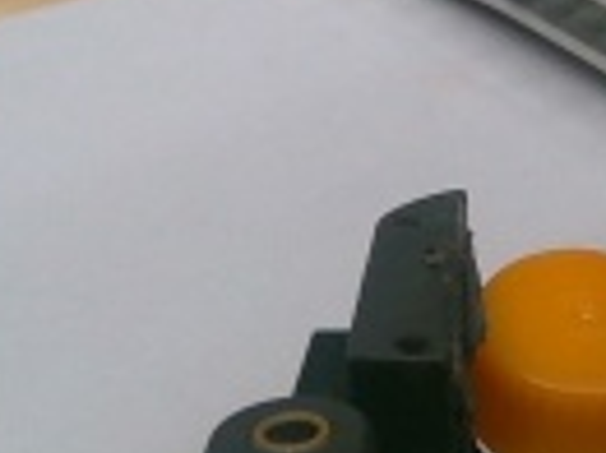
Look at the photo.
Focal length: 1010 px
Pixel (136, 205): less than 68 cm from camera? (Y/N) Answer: Y
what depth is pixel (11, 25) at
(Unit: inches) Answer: 17.2 in
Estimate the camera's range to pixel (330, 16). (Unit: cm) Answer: 44.7 cm
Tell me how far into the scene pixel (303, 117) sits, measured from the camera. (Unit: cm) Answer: 38.6 cm
